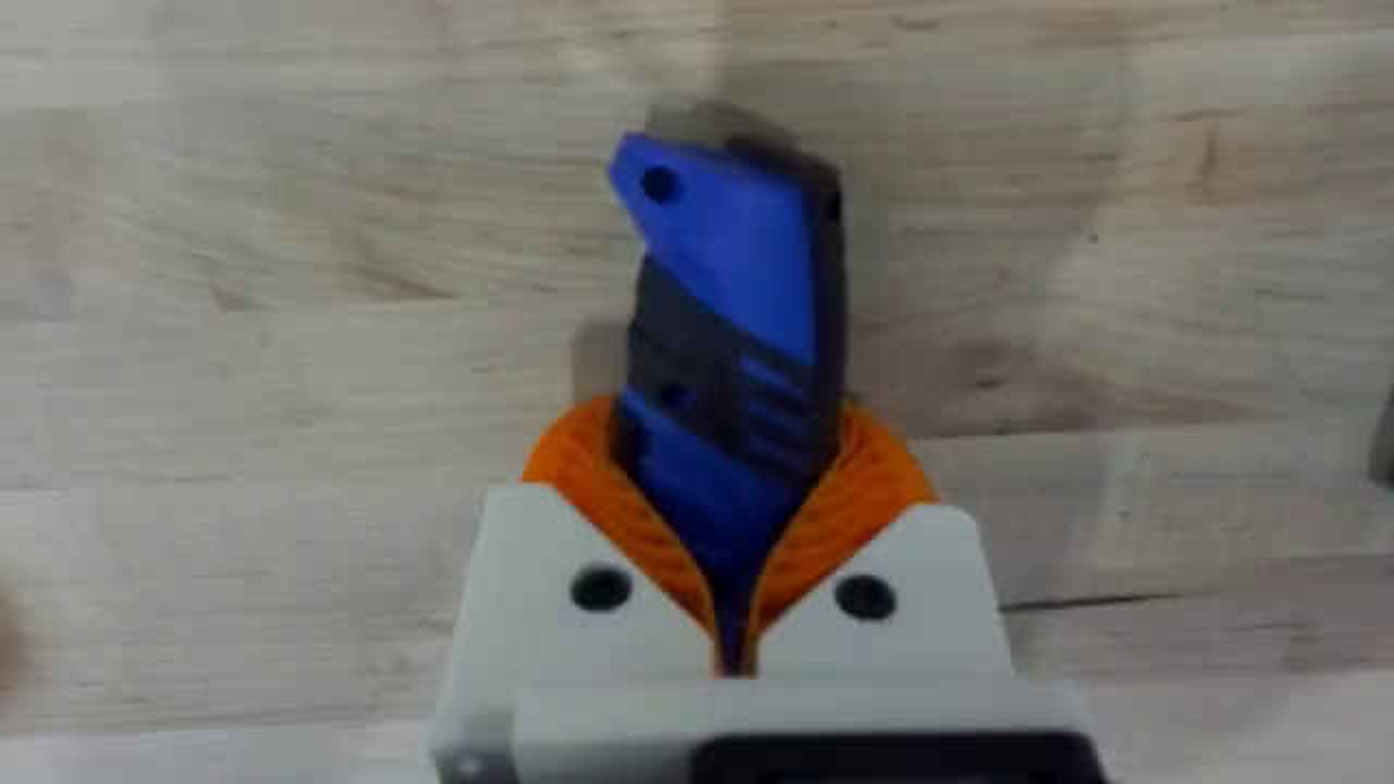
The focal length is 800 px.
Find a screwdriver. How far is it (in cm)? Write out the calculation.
Position in the image: (730, 260)
Edge pixels: (619, 406), (843, 397)
Size in the image = sqrt((843 - 619)^2 + (406 - 397)^2) = 224 px
Physical size ≈ 5.2 cm
Depth = focal length * physical size / size in the image = 800 * 5.2 / 224 = 18.6 cm
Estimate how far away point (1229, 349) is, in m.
0.207
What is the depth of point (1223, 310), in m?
0.203
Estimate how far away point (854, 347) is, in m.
0.204
